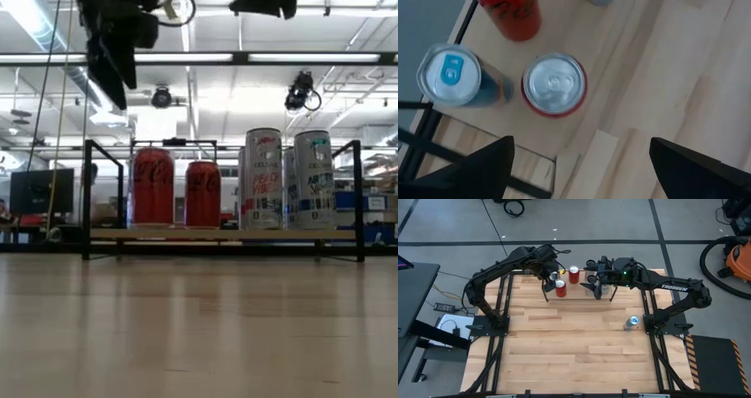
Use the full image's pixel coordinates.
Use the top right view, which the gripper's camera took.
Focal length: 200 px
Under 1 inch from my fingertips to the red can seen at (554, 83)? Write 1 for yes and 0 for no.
0

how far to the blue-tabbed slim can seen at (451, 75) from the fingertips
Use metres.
0.132 metres from the fingertips.

